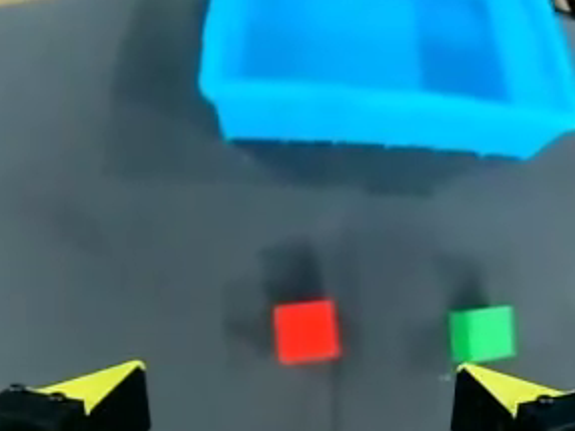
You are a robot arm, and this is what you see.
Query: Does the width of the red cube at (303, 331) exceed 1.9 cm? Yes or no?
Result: Yes
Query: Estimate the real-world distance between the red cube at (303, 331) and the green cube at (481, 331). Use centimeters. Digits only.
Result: 10.3
